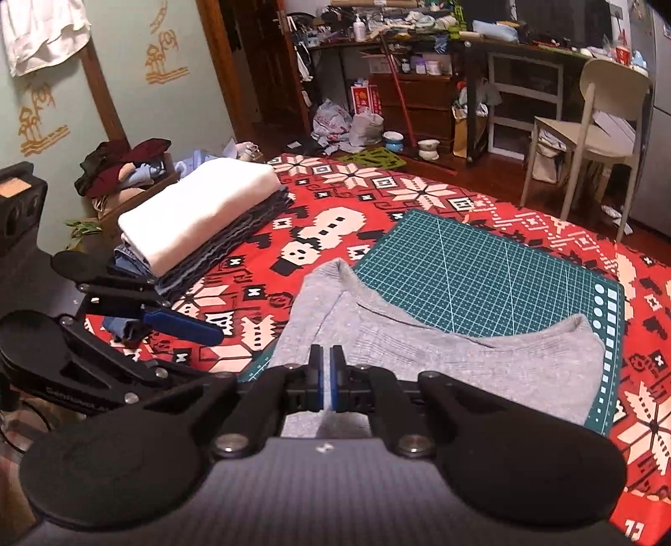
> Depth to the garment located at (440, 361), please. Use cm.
21.7cm.
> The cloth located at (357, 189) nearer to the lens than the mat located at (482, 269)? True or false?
false
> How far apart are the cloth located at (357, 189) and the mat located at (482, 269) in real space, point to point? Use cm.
I get 23.7cm.
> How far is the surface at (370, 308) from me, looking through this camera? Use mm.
I'd say 272mm.
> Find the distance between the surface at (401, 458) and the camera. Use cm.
Somewhere near 5.1cm.
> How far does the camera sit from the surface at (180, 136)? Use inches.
58.4in or so.
